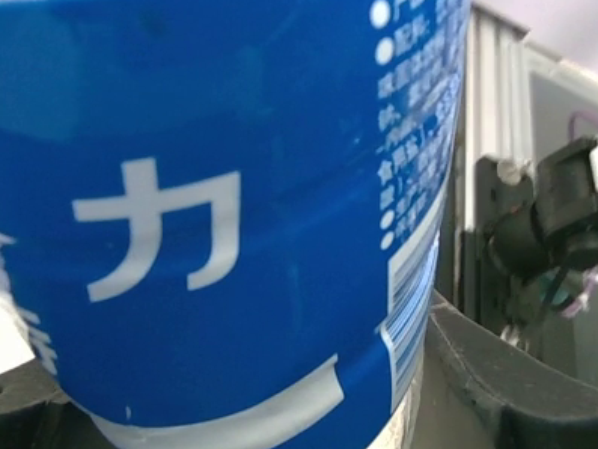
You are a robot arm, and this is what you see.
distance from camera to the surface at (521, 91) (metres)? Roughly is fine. 0.67 metres.
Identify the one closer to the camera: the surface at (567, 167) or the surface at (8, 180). The surface at (8, 180).
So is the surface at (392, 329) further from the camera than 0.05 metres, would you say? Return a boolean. True
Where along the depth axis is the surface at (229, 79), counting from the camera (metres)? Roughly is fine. 0.05 metres.
